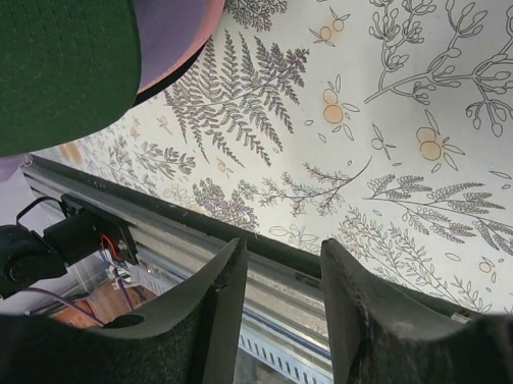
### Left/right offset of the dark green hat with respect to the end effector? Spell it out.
Eight centimetres left

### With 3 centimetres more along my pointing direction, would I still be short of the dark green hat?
Yes

